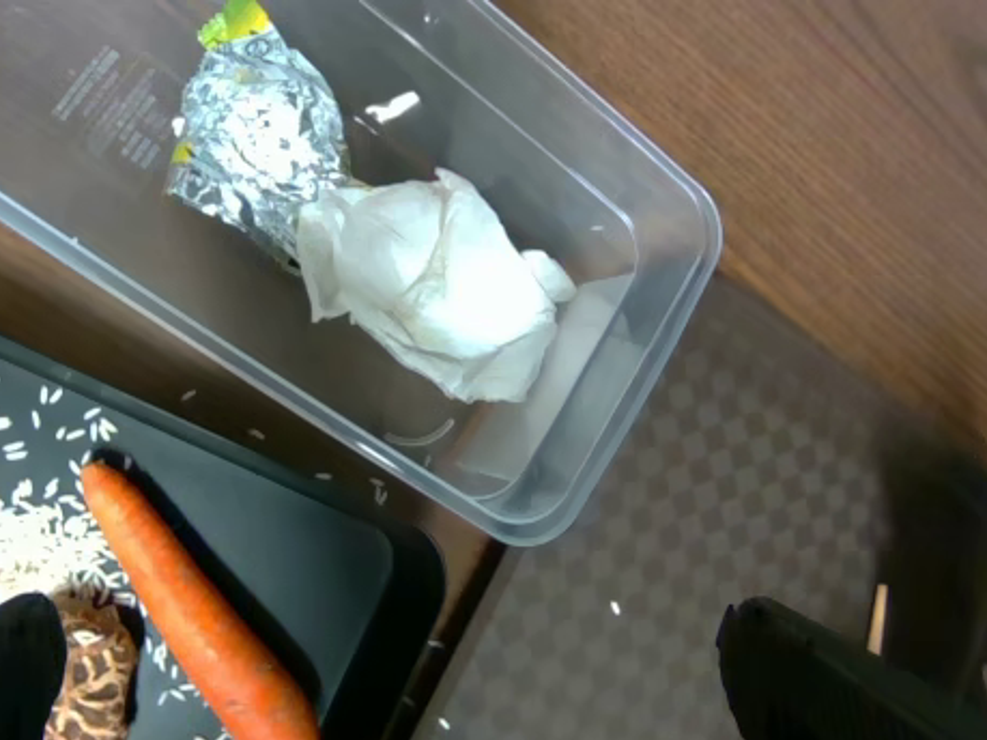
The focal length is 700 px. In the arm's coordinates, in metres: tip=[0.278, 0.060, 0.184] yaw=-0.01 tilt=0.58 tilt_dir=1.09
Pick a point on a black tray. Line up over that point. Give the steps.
Black tray: pixel (330, 573)
Spot straight below the gripper: (259, 494)
Offset right in the picture ≈ 0.029 m
Offset up in the picture ≈ -0.033 m
Picture right, in the arm's axes = (cos(yaw), sin(yaw)) = (cos(-0.01), sin(-0.01)) = (1.000, -0.010)
Picture up, in the arm's axes = (-sin(yaw), cos(yaw)) = (0.010, 1.000)
Move = offset right * picture right + offset up * picture up = 0.029 * (1.000, -0.010) + (-0.033) * (0.010, 1.000) = (0.029, -0.033) m
New position = tip + move = (0.278, 0.060) + (0.029, -0.033) = (0.307, 0.027) m
Length of the move = sqrt(0.029^2 + (-0.033)^2) = 0.044 m
Lined up before the move (within 0.02 m)? 0.044 >= 0.02, so no
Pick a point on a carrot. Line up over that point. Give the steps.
Carrot: pixel (256, 700)
Spot straight below the gripper: (259, 494)
Offset right in the picture ≈ -0.002 m
Offset up in the picture ≈ -0.072 m
Picture right, in the arm's axes = (cos(yaw), sin(yaw)) = (cos(-0.01), sin(-0.01)) = (1.000, -0.010)
Picture up, in the arm's axes = (-sin(yaw), cos(yaw)) = (0.010, 1.000)
Move = offset right * picture right + offset up * picture up = -0.002 * (1.000, -0.010) + (-0.072) * (0.010, 1.000) = (-0.003, -0.072) m
New position = tip + move = (0.278, 0.060) + (-0.003, -0.072) = (0.275, -0.012) m
Length of the move = sqrt((-0.003)^2 + (-0.072)^2) = 0.072 m
Lined up before the move (within 0.02 m)? 0.072 >= 0.02, so no
